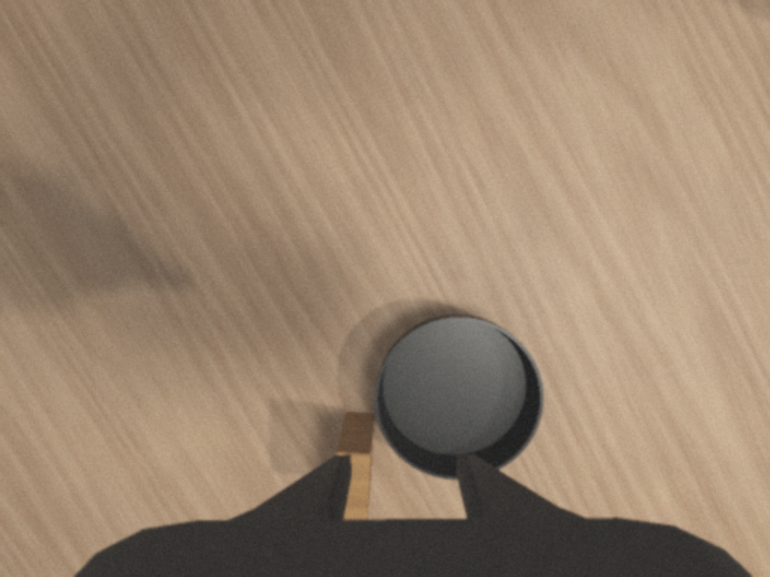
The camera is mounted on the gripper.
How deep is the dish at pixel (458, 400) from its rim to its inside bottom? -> 20 mm
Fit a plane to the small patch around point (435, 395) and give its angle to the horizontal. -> 0°
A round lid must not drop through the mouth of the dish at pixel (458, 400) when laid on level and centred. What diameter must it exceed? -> 78 mm
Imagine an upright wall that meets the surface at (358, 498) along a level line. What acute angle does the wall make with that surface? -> 88°
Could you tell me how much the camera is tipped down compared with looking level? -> 82°
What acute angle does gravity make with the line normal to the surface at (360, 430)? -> 90°
